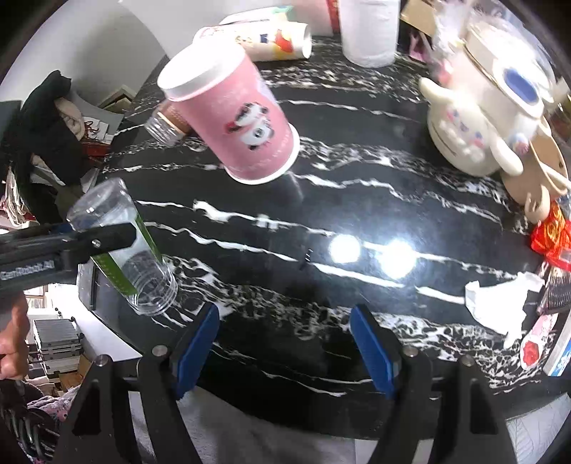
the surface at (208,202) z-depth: 23.5 centimeters
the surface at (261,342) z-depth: 20.0 centimeters
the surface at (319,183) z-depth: 20.6 centimeters
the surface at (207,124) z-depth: 13.3 centimeters
